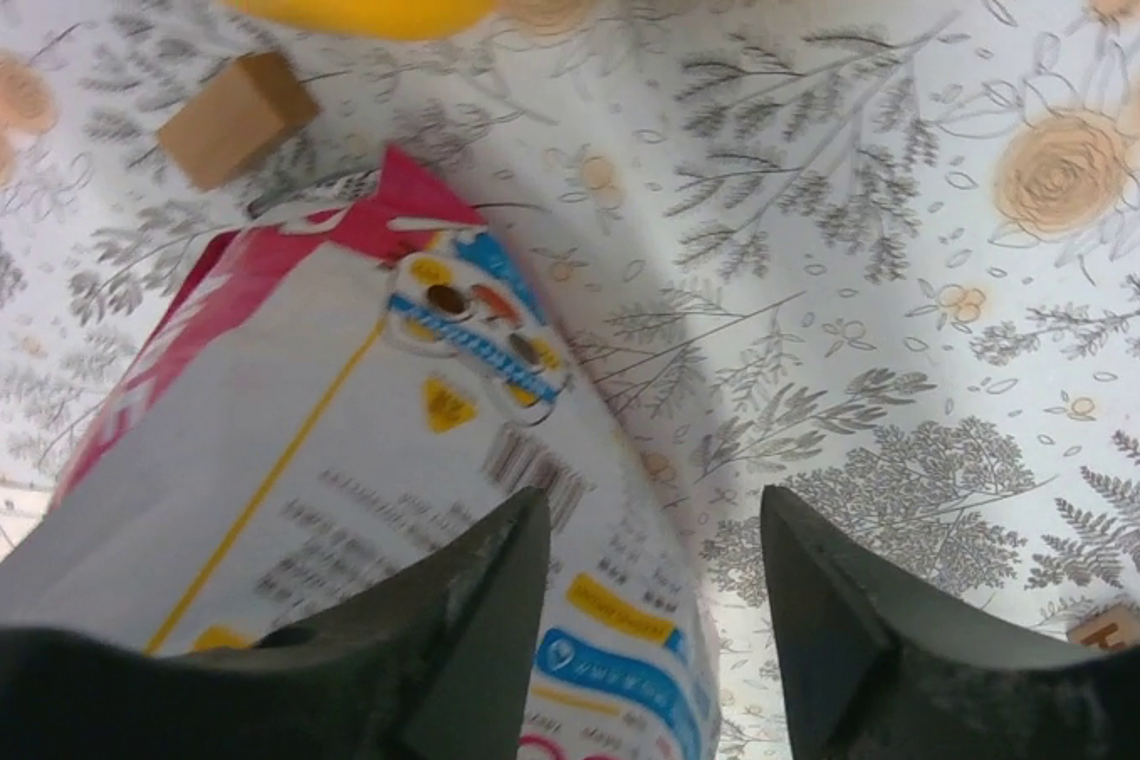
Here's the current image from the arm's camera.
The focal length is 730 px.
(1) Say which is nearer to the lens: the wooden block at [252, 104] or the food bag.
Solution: food bag
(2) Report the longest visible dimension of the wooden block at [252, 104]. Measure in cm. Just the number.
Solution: 5.5
